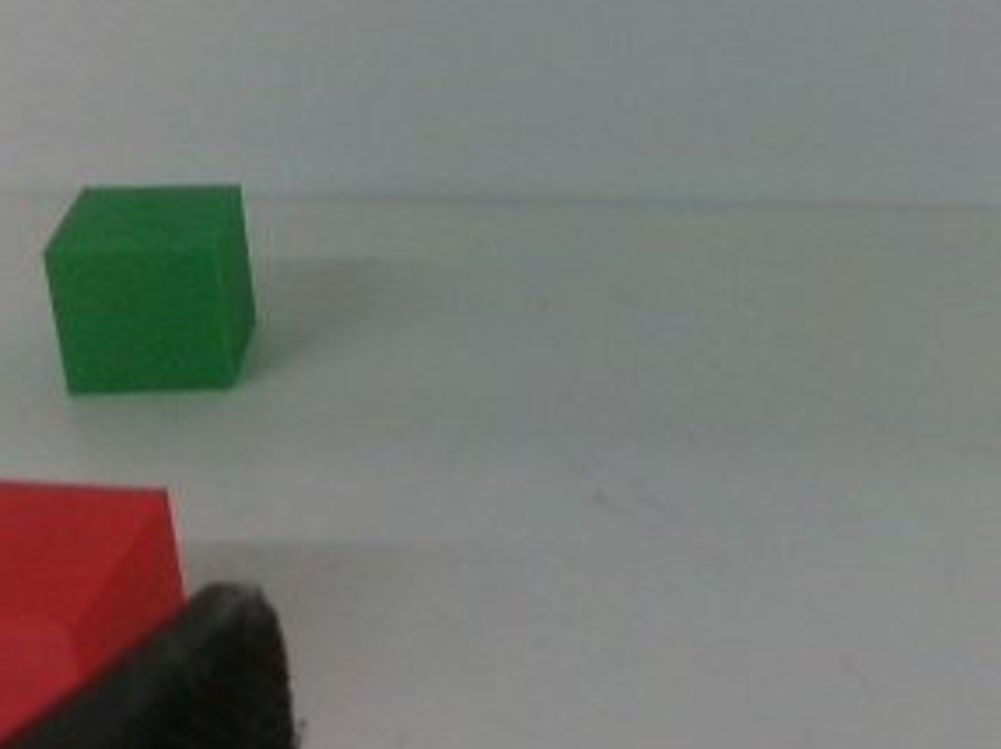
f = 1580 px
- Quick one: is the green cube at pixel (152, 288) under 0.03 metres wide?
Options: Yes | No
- No
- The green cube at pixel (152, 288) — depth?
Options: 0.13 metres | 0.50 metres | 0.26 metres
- 0.50 metres
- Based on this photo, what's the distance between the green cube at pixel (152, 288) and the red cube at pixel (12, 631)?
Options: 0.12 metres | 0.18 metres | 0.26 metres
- 0.18 metres
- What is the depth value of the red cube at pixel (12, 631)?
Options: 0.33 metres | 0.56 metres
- 0.33 metres
